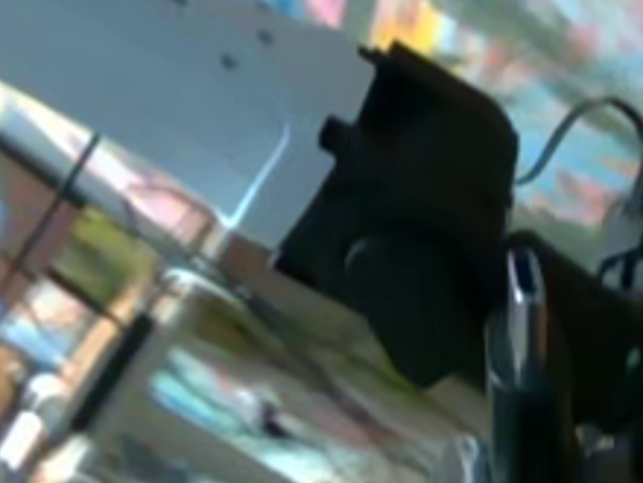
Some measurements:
What's the distance from my viewpoint to pixel x=603, y=165?

Close to 1.171 m.

Pixel x=112, y=291 to pixel x=179, y=141, how far?

About 1.827 m.

From where this photo was taken, how far away is pixel x=548, y=109?

Close to 1.143 m.

Where along the depth axis is pixel x=179, y=141, counting from the camera?

Roughly 0.299 m from the viewpoint.

For this image, determine the depth of pixel x=436, y=206.

Roughly 0.303 m.

Based on this photo, what's the distance between pixel x=436, y=206 and pixel x=603, y=165?

~0.930 m

depth from camera for pixel x=387, y=305

0.311 m or so.

